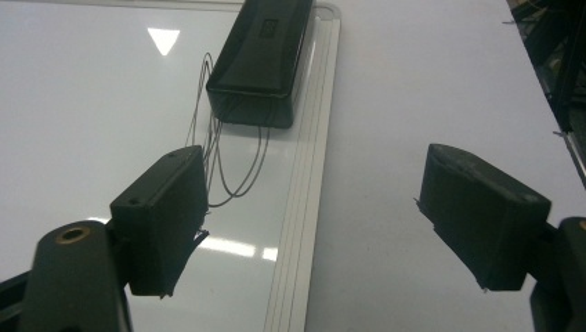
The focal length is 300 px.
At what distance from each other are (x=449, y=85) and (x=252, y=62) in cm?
14.3

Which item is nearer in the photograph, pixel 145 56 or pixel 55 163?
pixel 55 163

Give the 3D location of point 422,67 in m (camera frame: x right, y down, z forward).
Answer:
(0.099, -0.075, 0.228)

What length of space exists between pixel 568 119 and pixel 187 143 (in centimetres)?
133.7

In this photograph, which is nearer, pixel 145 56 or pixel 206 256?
pixel 206 256

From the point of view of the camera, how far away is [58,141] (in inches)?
7.69

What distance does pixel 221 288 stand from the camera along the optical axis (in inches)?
5.57

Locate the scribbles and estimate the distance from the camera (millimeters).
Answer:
(216, 158), 182 millimeters

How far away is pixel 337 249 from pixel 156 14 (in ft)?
0.82

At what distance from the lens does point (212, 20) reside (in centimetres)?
25.6

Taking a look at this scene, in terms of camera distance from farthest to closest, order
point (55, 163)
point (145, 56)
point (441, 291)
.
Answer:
point (145, 56), point (55, 163), point (441, 291)

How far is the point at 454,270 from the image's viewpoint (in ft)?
0.47

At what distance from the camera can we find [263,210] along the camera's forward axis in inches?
6.40

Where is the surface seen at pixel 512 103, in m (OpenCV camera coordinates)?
(0.151, -0.043, 0.205)

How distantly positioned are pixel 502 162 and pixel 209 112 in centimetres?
18.7

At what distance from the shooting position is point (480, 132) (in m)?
0.19

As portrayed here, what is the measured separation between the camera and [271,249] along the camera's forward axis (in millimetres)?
151

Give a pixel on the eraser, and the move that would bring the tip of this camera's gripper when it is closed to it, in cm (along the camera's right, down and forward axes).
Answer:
[260,58], offset (-2.8, -7.2, 7.1)

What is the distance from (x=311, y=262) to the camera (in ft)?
0.47
